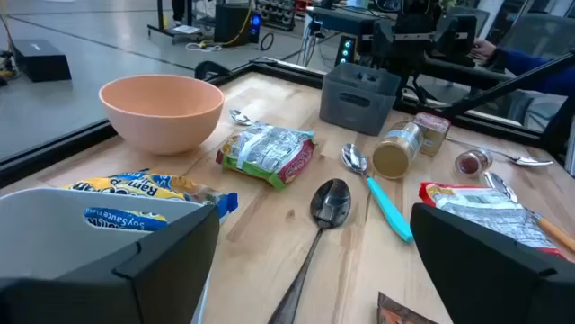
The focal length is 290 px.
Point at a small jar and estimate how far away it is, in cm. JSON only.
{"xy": [473, 161], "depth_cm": 47.1}
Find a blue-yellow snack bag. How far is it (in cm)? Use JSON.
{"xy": [137, 184], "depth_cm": 24.5}
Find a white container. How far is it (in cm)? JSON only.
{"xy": [47, 229], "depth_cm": 20.0}
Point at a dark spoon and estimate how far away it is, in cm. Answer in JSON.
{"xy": [330, 205], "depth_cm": 33.5}
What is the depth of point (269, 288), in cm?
25.1
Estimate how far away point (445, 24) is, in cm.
47.1
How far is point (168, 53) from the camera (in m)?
3.84
